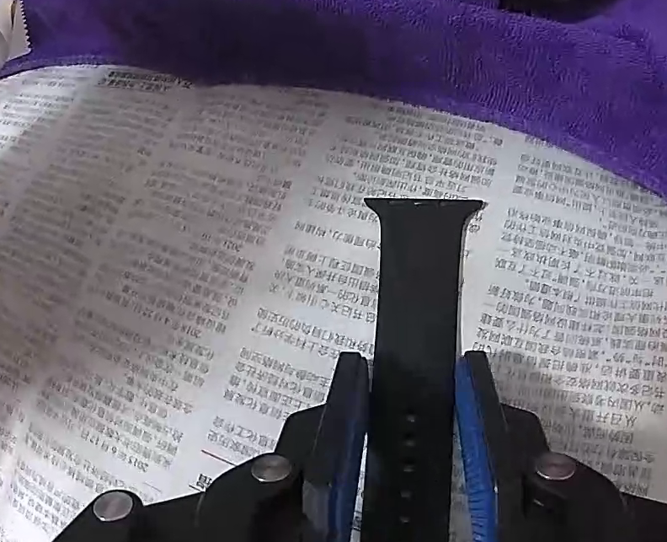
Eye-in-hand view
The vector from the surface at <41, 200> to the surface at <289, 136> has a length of 3.9 inches.
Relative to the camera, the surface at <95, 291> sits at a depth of 6.0 inches.
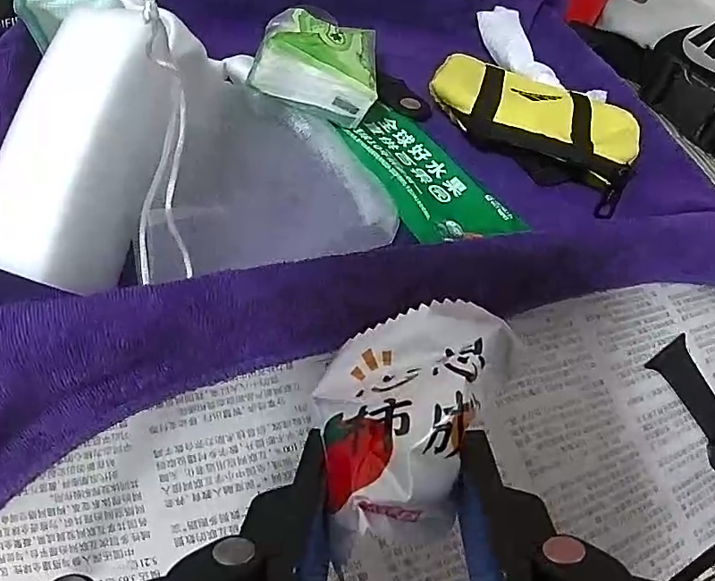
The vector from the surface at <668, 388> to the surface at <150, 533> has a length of 8.0 inches.
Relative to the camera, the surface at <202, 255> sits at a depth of 7.0 inches.
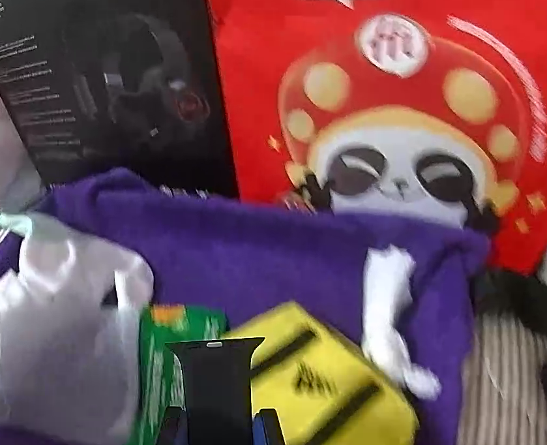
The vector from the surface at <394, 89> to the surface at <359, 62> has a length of 0.9 inches.
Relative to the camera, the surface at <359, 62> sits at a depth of 8.1 inches.
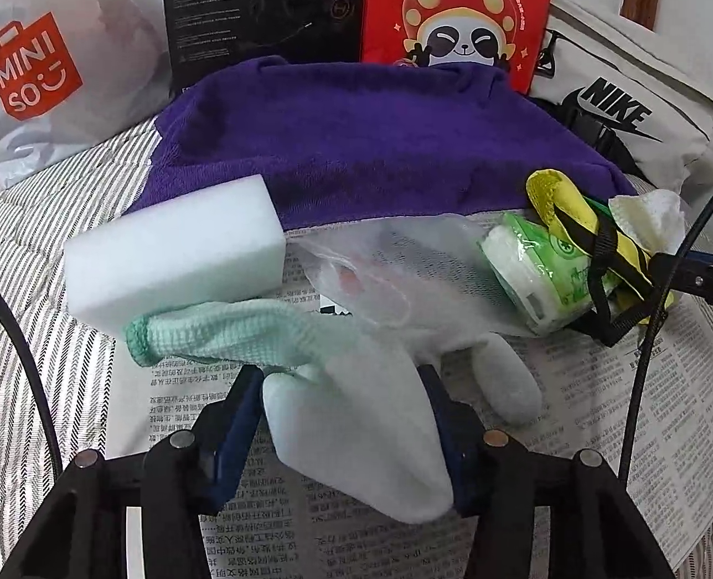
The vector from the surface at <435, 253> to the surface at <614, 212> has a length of 4.4 inches.
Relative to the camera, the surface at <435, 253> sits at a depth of 6.8 inches.
